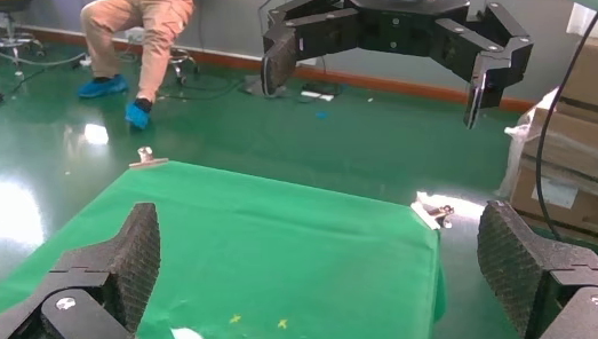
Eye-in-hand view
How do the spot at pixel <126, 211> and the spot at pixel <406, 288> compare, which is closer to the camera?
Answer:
spot at pixel <406, 288>
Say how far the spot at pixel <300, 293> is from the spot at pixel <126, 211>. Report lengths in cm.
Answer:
34.6
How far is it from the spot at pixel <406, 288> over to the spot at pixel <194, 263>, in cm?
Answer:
31.2
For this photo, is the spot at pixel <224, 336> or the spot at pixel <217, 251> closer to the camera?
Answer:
spot at pixel <224, 336>
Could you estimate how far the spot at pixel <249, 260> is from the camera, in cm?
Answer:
74.8
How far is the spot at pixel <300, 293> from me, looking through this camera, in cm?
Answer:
69.5
